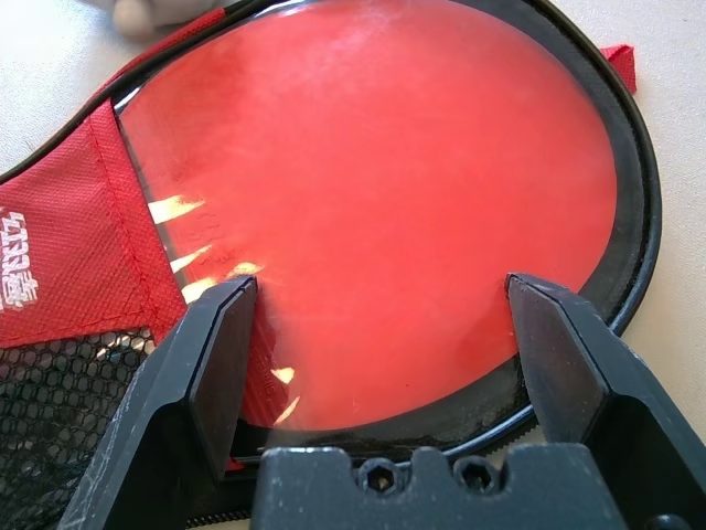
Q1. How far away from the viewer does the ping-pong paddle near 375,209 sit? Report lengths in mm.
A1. about 134mm

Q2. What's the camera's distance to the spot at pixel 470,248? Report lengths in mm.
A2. about 129mm

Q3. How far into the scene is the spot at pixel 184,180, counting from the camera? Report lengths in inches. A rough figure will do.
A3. about 6in

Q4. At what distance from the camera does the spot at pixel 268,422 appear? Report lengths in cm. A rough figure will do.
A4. about 12cm

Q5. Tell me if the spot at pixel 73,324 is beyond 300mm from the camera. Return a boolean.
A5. false

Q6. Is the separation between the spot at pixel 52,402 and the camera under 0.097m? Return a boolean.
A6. false

